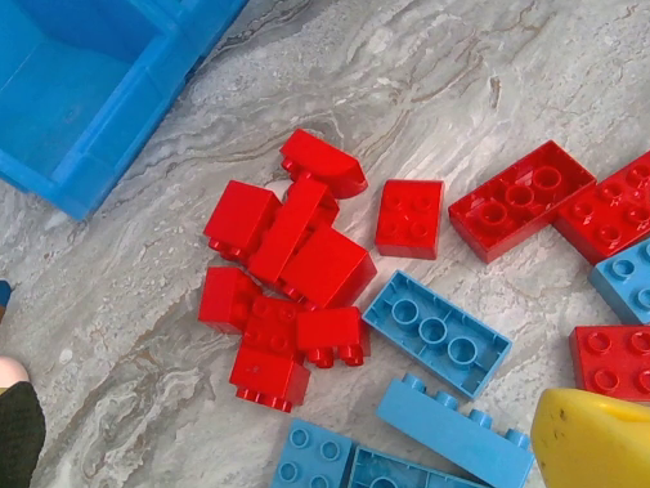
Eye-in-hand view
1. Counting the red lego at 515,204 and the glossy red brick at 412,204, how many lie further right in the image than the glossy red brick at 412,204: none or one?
one
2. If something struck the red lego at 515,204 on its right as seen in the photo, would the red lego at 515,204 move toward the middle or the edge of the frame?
the middle
